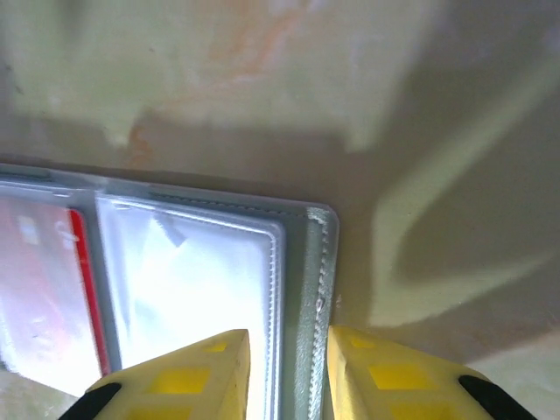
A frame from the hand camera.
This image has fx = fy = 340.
The point at (184,101) lies at roughly 0.09 m from the camera.
The z-distance from the camera to the point at (171,315) is 0.11 m.
The camera's distance to the point at (130,171) comes out to 0.11 m.
